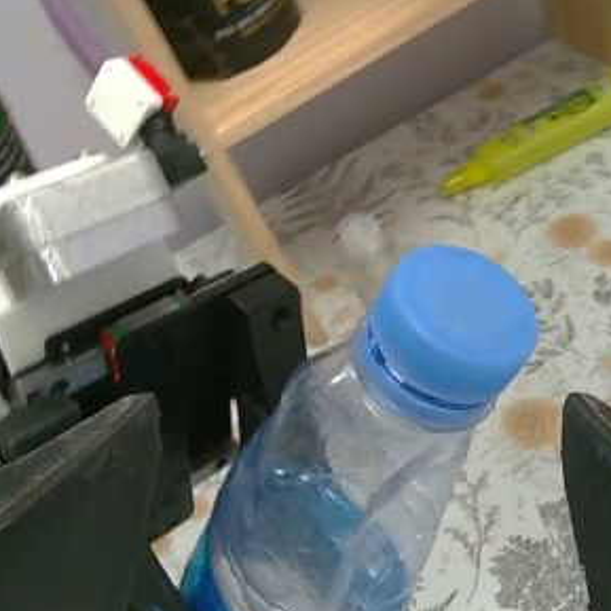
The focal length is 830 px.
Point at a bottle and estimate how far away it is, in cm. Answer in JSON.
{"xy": [303, 574], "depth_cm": 20.1}
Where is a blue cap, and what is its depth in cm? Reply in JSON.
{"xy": [447, 324], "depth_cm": 15.7}
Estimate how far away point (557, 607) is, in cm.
47.9
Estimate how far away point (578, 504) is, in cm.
13.7
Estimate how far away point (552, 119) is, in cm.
71.9
